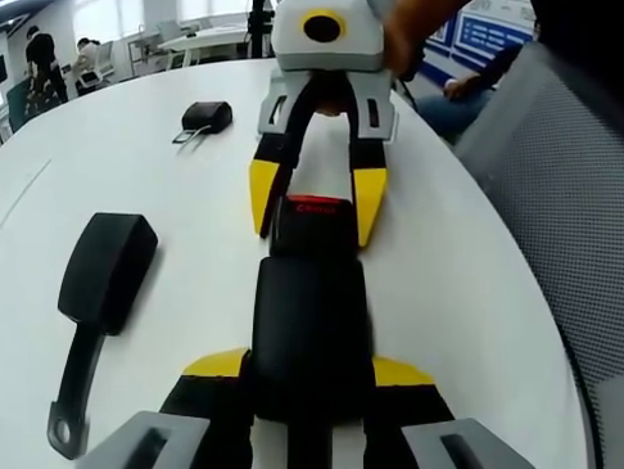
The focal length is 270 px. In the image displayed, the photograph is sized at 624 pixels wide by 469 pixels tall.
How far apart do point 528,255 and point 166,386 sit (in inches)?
11.40

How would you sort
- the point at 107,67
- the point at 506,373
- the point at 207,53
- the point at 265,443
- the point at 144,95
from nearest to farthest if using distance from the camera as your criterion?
the point at 265,443
the point at 506,373
the point at 144,95
the point at 207,53
the point at 107,67

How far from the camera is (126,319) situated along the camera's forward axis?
0.129 metres

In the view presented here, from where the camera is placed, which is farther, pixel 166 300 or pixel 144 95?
pixel 144 95

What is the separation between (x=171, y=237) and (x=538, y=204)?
31.0cm

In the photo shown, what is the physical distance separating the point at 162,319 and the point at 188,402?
3.32 inches

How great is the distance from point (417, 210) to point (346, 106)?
0.344 ft

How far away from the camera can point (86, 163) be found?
245mm

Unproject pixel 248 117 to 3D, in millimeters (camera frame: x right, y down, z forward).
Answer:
(-78, -144, 309)

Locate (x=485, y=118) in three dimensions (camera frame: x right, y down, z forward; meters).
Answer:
(0.203, -0.133, 0.249)

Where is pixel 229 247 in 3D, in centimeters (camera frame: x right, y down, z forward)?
(-5.4, 0.8, 17.1)

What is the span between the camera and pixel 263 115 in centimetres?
18.3

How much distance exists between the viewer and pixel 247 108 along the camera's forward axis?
0.331 meters

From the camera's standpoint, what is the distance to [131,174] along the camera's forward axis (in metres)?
0.226

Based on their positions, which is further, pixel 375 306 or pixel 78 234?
pixel 78 234

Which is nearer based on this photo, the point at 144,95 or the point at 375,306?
the point at 375,306

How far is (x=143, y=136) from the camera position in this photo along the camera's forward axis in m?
0.281

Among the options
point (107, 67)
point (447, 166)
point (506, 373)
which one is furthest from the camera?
point (107, 67)

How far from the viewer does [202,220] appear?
7.33 inches

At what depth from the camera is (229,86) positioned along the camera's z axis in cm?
40.8

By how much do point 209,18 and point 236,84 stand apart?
3.728 metres

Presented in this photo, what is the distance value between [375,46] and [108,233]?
211mm

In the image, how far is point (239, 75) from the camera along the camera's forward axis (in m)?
0.465
